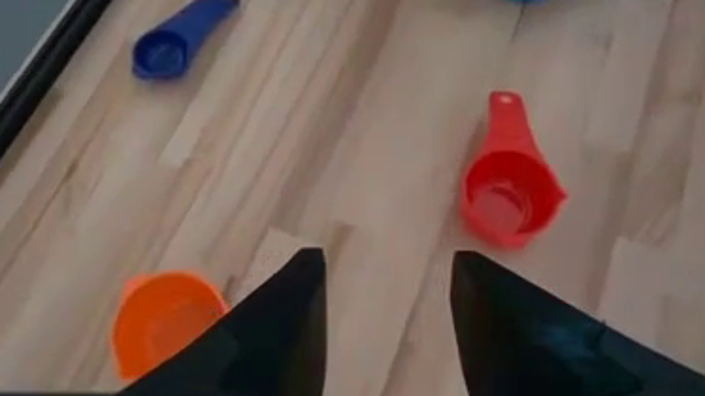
Q: From the camera's view, compared with the red cup located at 511,193, is the orange cup located at 172,304 right or left?
A: Left.
Q: For moving the red cup located at 511,193 to the orange cup located at 172,304, state the direction in the image: up or down.
A: Down.
